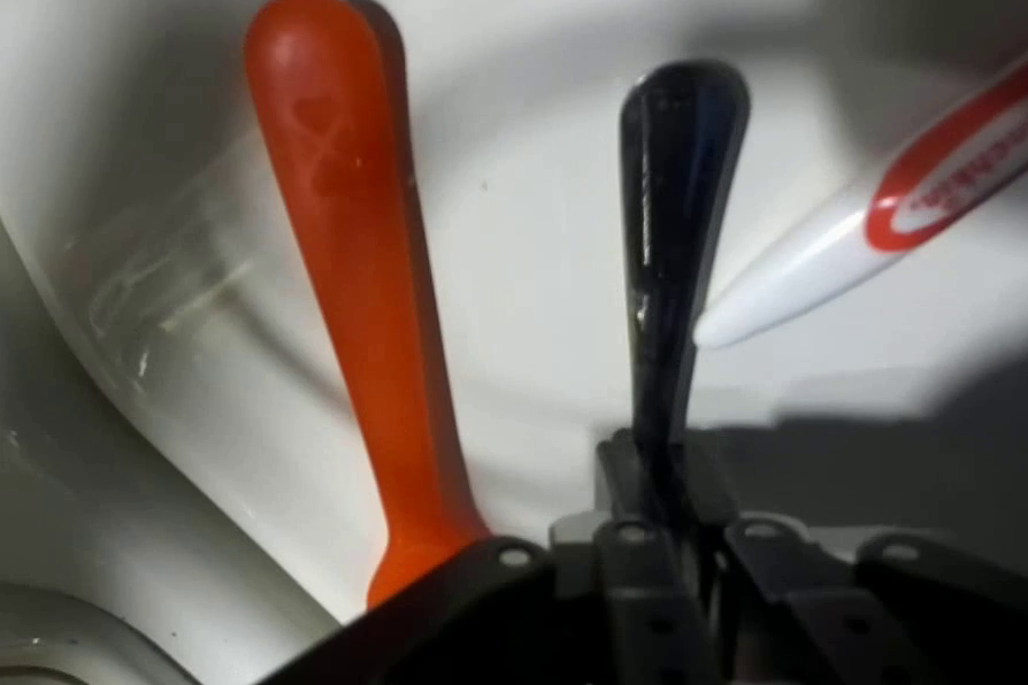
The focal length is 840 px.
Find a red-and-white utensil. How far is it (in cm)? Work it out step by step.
Pixel: (996, 152)
Endpoints: (936, 120), (992, 196)
Apparent size = √((992 − 936)² + (196 − 120)²) = 94 px
True size ≈ 1.5 cm
Depth = focal length × true size ÷ apparent size = 840 × 1.5 ÷ 94 = 13.4 cm
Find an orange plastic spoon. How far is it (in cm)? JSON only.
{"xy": [354, 259], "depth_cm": 15.4}
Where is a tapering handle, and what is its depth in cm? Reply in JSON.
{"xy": [683, 183], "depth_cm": 14.3}
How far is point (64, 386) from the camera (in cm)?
18.5
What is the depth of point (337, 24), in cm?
13.5
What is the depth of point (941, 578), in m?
0.114
